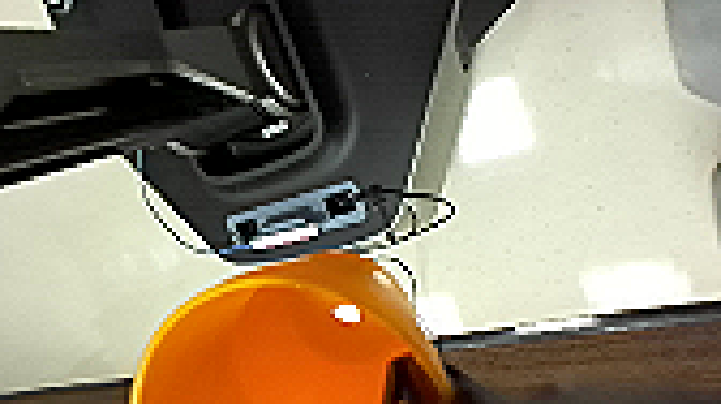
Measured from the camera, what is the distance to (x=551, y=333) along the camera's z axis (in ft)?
2.68

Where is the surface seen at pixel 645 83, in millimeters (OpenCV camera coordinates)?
(461, -190, 623)

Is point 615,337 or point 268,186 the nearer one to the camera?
point 268,186

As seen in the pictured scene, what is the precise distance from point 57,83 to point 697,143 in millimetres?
835

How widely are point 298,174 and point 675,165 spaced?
2.054 feet

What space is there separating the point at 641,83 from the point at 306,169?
0.56m

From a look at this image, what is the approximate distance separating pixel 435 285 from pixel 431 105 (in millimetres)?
538

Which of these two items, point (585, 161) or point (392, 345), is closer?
point (392, 345)

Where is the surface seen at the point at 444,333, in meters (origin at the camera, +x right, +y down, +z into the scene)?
(0.197, 0.307, 0.903)

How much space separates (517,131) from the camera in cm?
70.5

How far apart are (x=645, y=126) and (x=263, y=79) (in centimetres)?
62.3

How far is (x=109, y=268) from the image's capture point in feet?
3.97

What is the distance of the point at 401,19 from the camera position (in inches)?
16.08

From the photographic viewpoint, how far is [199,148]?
1.639ft

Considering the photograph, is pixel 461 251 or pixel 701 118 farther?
pixel 461 251

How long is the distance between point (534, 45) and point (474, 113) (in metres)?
0.15

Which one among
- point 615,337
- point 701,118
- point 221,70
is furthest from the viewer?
point 615,337

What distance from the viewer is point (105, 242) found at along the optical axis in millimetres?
1184

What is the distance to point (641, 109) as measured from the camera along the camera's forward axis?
2.088ft

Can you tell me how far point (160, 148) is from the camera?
1.942ft

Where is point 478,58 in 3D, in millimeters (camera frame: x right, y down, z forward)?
(211, -256, 690)

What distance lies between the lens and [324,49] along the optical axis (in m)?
0.44

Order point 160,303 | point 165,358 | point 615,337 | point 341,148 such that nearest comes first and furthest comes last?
point 165,358
point 341,148
point 615,337
point 160,303
